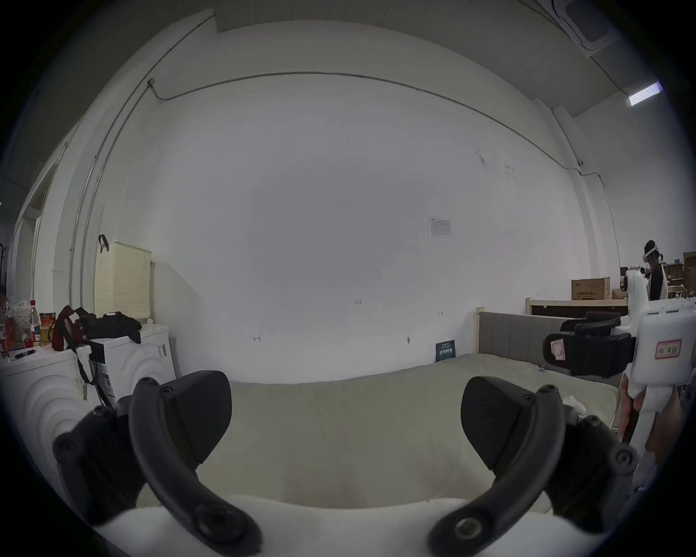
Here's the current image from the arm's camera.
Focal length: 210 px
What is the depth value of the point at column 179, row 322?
About 106.2cm
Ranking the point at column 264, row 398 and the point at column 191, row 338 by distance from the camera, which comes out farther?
The point at column 191, row 338
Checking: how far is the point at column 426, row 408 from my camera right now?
About 73.6cm
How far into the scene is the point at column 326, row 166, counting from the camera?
About 131.2cm
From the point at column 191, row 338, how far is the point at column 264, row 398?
About 67.4cm
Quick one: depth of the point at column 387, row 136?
About 142.5cm
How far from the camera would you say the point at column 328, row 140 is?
About 133.0cm
